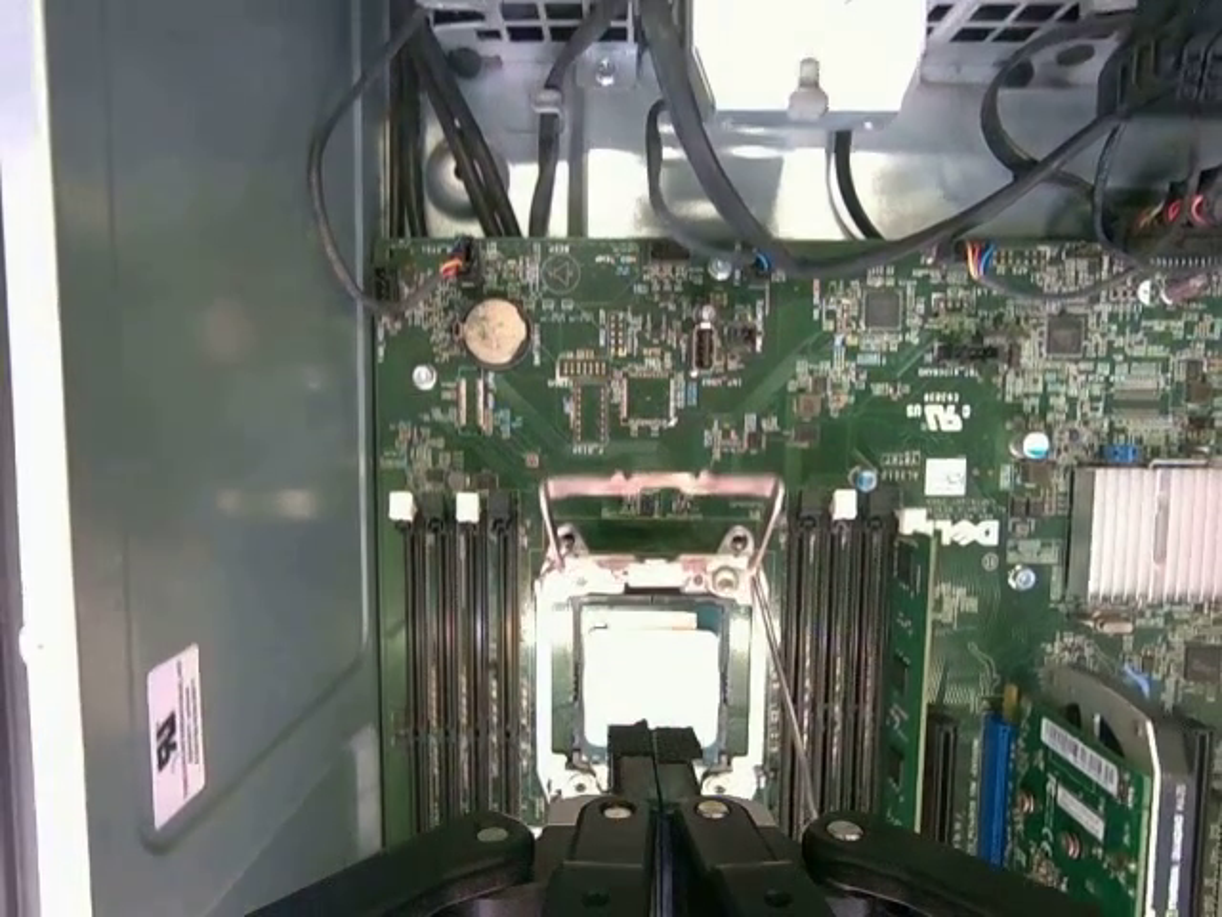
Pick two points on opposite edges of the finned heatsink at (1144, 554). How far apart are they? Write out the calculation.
True size ≈ 4.3 cm
Edge pixels: (1144, 469), (1144, 602)
Size in the image = 602 - 469 = 133 px
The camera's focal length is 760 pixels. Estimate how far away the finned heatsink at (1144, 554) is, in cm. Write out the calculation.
Distance = focal length * true size / size in the image = 760 * 4.3 / 133 = 24.6 cm
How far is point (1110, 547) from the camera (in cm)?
23.6
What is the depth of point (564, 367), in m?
0.245
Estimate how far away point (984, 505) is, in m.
0.246
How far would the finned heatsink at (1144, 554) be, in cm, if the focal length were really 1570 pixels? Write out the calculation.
Distance = focal length * true size / size in the image = 1570 * 4.3 / 133 = 50.8 cm
